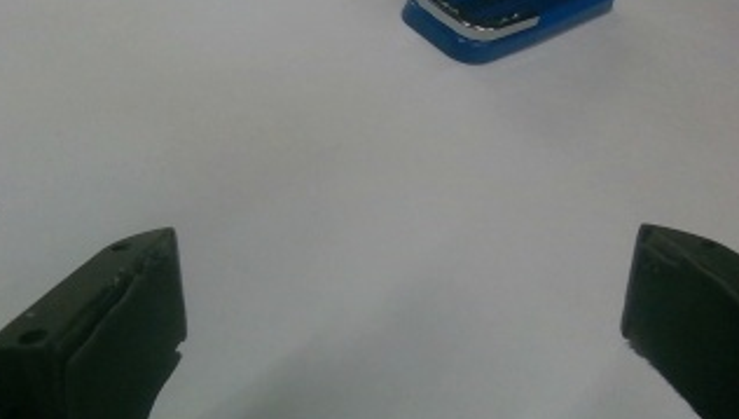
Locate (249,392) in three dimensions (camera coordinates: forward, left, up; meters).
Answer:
(0.134, 0.032, -0.049)

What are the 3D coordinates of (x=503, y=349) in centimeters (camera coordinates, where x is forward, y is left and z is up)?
(15.5, -4.1, -4.3)

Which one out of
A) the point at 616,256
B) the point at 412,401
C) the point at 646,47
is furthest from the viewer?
the point at 646,47

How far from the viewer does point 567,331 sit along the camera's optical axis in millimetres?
163

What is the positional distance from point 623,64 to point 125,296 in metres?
0.280

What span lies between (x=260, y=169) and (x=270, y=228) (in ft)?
0.090

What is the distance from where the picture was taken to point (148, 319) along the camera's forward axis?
79 mm

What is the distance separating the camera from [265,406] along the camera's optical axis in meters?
0.133

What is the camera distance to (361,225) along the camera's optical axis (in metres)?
0.177

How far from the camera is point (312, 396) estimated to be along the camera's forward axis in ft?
0.447

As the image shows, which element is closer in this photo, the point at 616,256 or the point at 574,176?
the point at 616,256

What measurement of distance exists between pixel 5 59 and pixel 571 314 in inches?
9.41

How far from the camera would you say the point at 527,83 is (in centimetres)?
25.0

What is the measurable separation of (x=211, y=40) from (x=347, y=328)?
0.155 m

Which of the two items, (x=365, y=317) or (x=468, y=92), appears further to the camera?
(x=468, y=92)

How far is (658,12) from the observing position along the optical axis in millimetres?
324

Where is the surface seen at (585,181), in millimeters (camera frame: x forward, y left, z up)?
(210, -88, 11)

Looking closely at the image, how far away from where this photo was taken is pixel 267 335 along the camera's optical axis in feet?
0.477

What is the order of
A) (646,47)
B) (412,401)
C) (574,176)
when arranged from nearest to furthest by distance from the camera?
(412,401)
(574,176)
(646,47)

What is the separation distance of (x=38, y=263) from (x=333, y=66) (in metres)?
0.145

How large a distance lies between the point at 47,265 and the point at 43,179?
0.037 meters

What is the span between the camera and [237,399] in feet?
0.436
